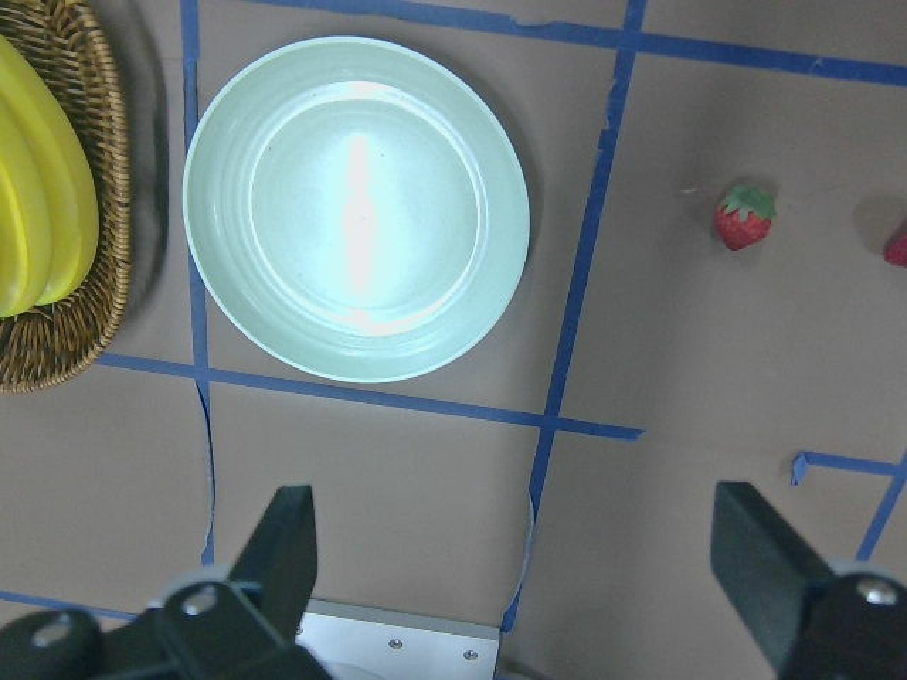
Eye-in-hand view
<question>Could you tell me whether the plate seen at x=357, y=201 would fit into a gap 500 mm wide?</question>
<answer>yes</answer>
